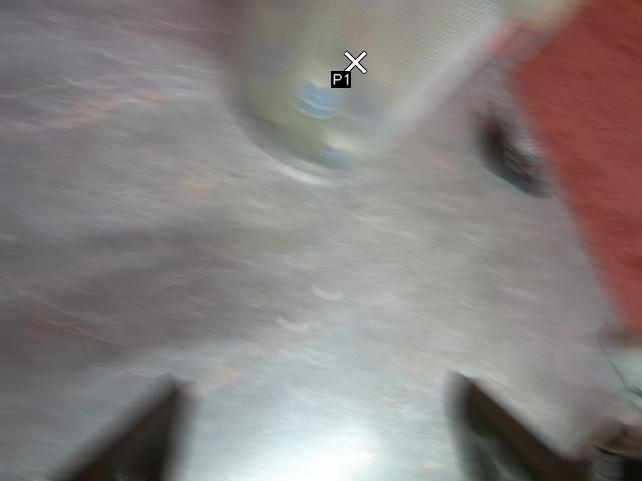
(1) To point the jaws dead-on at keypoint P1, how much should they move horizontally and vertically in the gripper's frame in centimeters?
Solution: 2.9 cm right / 10.7 cm up.
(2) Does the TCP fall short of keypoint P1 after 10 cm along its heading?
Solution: Yes.
